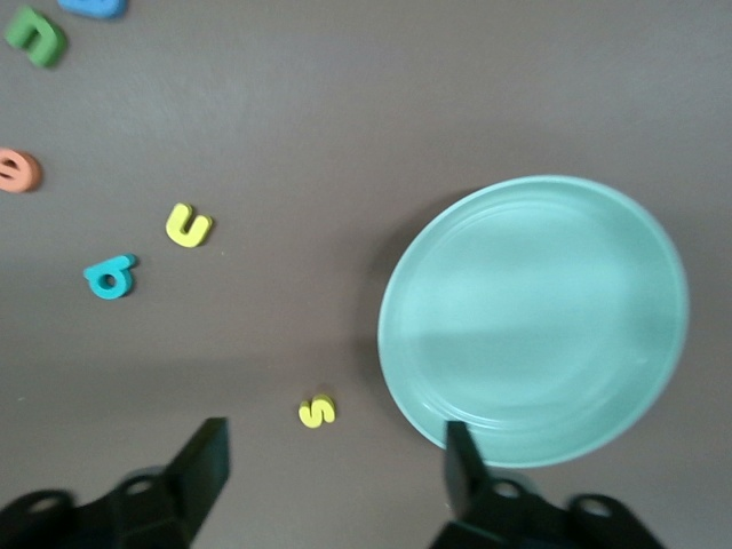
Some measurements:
**Question:** Can you tell how far the green plate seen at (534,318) is from the camera?
**Answer:** 303 millimetres

**Question:** Is the green plate located at the right of the gripper, in this picture? Yes or no?
**Answer:** yes

**Question:** In the camera on the hand, the green plate is how much up or down from the gripper center line?
**Answer:** up by 14 millimetres

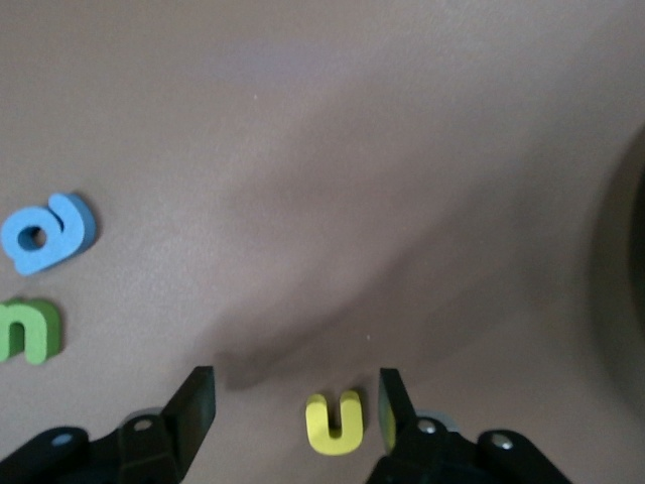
**Question:** Can you tell how far the blue letter seen at (44,235) is from the camera?
**Answer:** 160 millimetres

**Question:** Is the blue letter seen at (44,235) located at the right of the gripper, in this picture? Yes or no?
**Answer:** no

**Question:** In the camera on the hand, the blue letter seen at (44,235) is how much up or down from the gripper center line?
**Answer:** up by 63 millimetres

